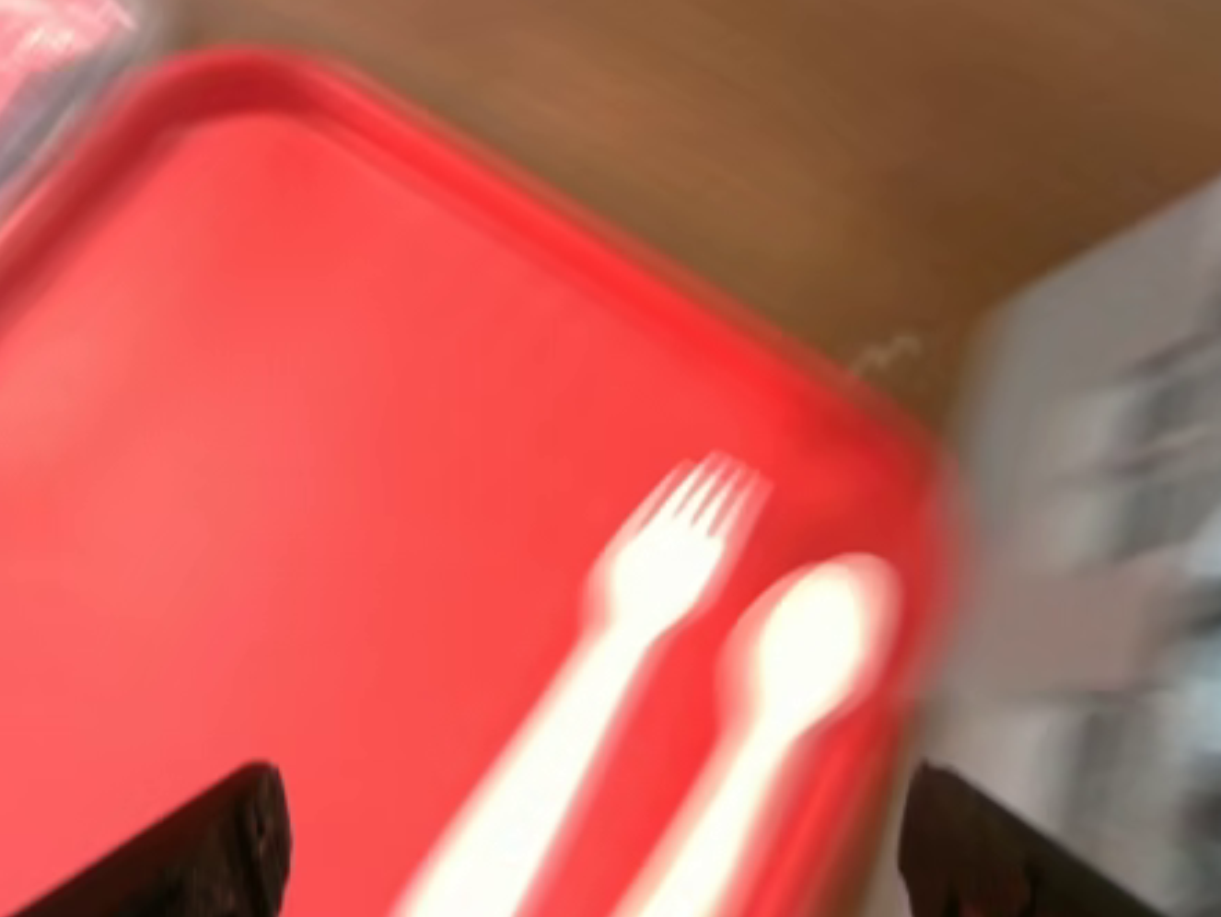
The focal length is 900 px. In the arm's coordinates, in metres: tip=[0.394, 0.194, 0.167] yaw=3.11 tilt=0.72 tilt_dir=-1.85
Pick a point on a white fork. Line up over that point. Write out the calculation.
White fork: pixel (611, 672)
Where the gripper would land: (469, 751)
Error right in the image ≈ 0.041 m
Error up in the image ≈ 0.023 m
Image right, in the arm's axes = (cos(yaw), sin(yaw)) = (cos(3.11), sin(3.11)) = (-1.000, 0.032)
Image up, in the arm's axes = (-sin(yaw), cos(yaw)) = (-0.032, -1.000)
Move = error right × image right + error up × image up = 0.041 × (-1.000, 0.032) + 0.023 × (-0.032, -1.000) = (-0.042, -0.022) m
Target = tip + move = (0.394, 0.194) + (-0.042, -0.022) = (0.352, 0.172) m
Length of the move = √((-0.042)² + (-0.022)²) = 0.047 m
Already lined up (within 0.02 m)? 0.047 ≥ 0.02, so no
